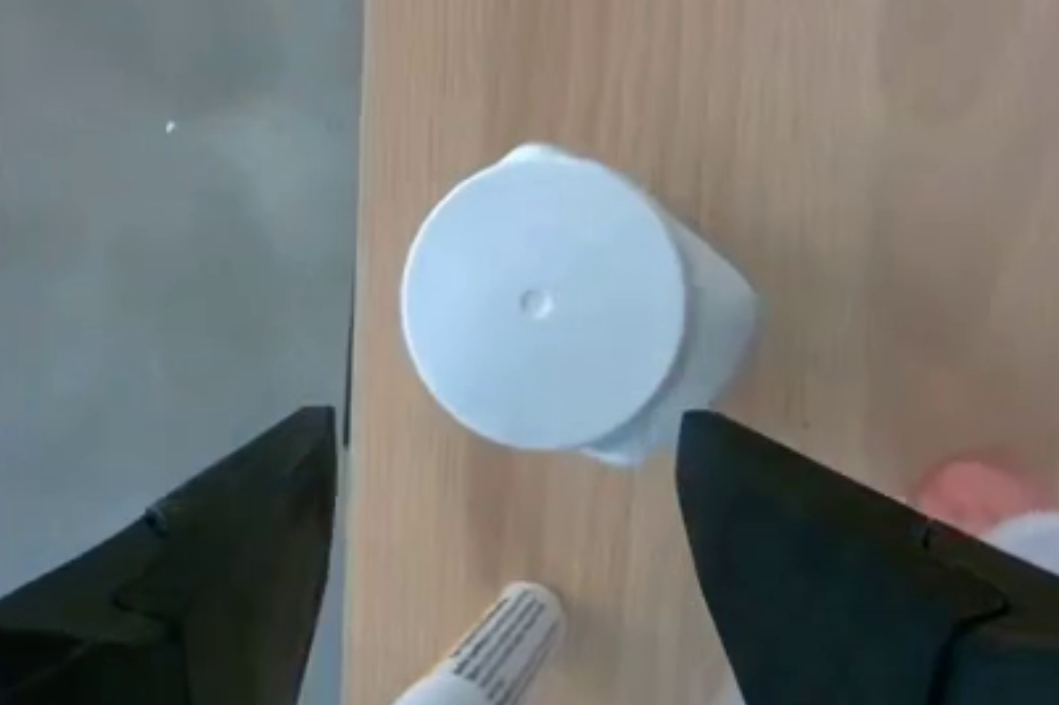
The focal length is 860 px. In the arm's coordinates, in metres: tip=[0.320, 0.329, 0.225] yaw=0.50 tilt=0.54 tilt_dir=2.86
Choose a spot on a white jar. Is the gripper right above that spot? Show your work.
White jar: pixel (553, 336)
Spot straight below the gripper: (531, 449)
Offset right in the picture ≈ 0.004 m
Offset up in the picture ≈ 0.015 m
Picture right, in the arm's axes = (cos(yaw), sin(yaw)) = (cos(0.50), sin(0.50)) = (0.878, 0.479)
Picture up, in the arm's axes = (-sin(yaw), cos(yaw)) = (-0.479, 0.878)
Move = offset right * picture right + offset up * picture up = 0.004 * (0.878, 0.479) + 0.015 * (-0.479, 0.878) = (-0.004, 0.015) m
Goal = tip + move = (0.320, 0.329) + (-0.004, 0.015) = (0.316, 0.344) m
Distance to move = sqrt((-0.004)^2 + 0.015^2) = 0.016 m
Lined up (within 0.02 m)? 0.016 < 0.02, so yes
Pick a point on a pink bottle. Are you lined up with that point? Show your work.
Pink bottle: pixel (970, 492)
Spot straight below the gripper: (531, 449)
Offset right in the picture ≈ 0.062 m
Offset up in the picture ≈ -0.017 m
Picture right, in the arm's axes = (cos(yaw), sin(yaw)) = (cos(0.50), sin(0.50)) = (0.878, 0.479)
Picture up, in the arm's axes = (-sin(yaw), cos(yaw)) = (-0.479, 0.878)
Move = offset right * picture right + offset up * picture up = 0.062 * (0.878, 0.479) + (-0.017) * (-0.479, 0.878) = (0.063, 0.015) m
Goal = tip + move = (0.320, 0.329) + (0.063, 0.015) = (0.383, 0.344) m
Distance to move = sqrt(0.063^2 + 0.015^2) = 0.065 m
Lined up (within 0.02 m)? 0.065 >= 0.02, so no
